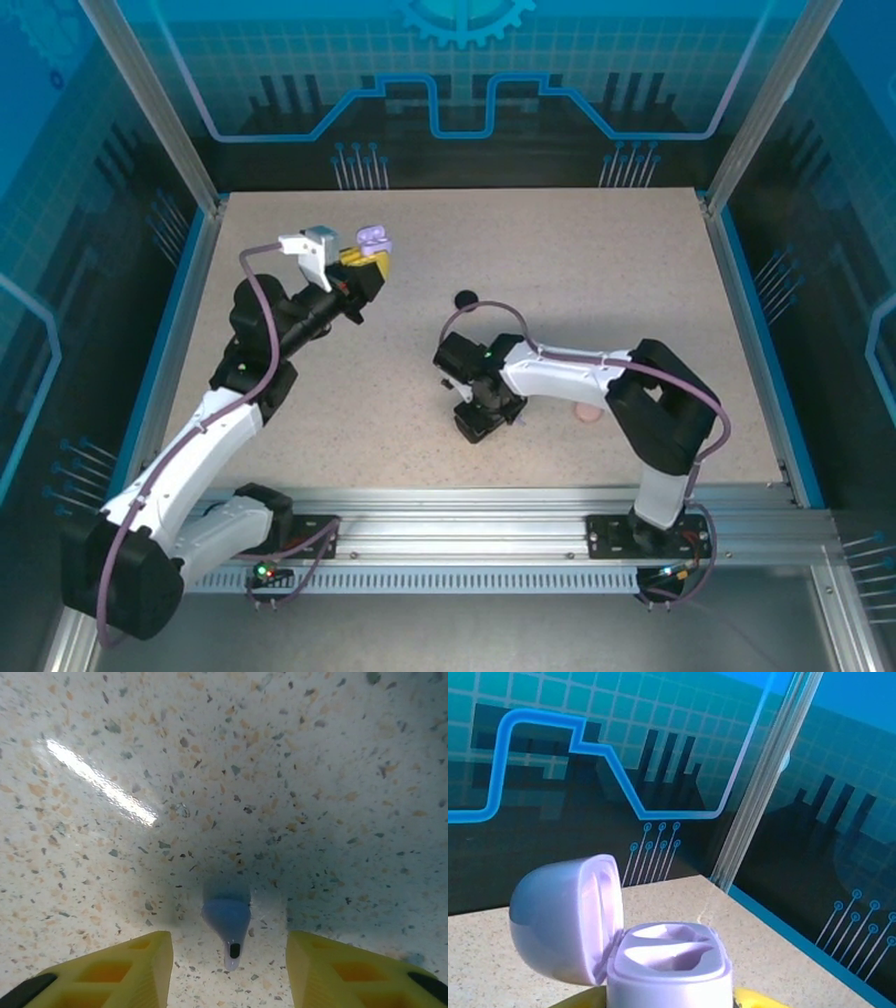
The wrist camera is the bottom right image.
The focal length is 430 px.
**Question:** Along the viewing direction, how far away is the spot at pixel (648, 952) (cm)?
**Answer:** 8.0 centimeters

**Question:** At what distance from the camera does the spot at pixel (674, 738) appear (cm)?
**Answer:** 71.7 centimeters

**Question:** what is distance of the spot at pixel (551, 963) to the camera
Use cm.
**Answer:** 7.7 centimeters

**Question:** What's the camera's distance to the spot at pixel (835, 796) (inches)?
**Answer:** 32.2 inches

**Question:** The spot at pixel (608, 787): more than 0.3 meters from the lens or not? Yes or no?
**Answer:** yes

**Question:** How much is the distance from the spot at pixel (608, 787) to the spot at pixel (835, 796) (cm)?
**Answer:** 43.3 centimeters

